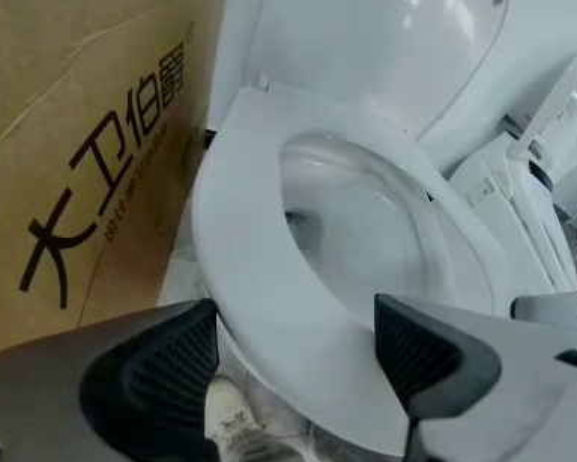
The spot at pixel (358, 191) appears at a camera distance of 41.3 cm.
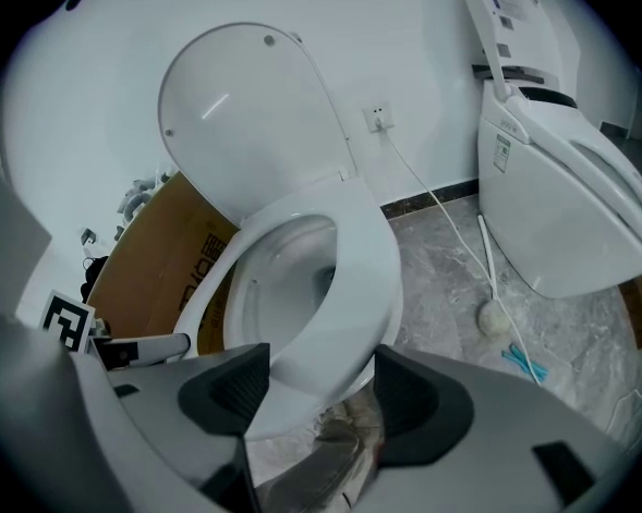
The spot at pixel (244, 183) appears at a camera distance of 34.4 cm.
